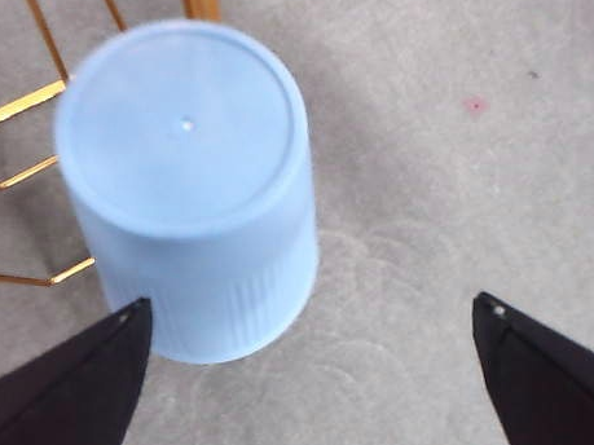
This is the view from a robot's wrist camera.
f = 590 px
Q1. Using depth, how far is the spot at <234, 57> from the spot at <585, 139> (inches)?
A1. approximately 9.1 inches

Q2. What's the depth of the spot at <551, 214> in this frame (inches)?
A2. approximately 11.5 inches

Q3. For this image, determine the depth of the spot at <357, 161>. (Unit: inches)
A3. approximately 11.6 inches

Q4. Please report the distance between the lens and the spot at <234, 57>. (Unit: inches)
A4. approximately 5.6 inches

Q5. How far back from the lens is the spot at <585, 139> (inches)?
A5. approximately 11.9 inches

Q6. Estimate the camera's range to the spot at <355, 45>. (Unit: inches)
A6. approximately 12.2 inches

